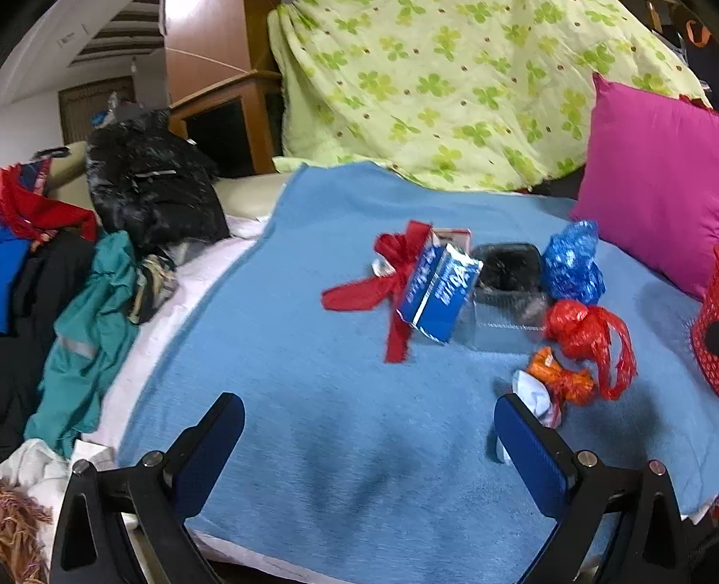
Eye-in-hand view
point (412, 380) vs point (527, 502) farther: point (412, 380)
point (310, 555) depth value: 147 mm
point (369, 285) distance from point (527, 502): 293 mm
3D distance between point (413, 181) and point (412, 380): 650 mm
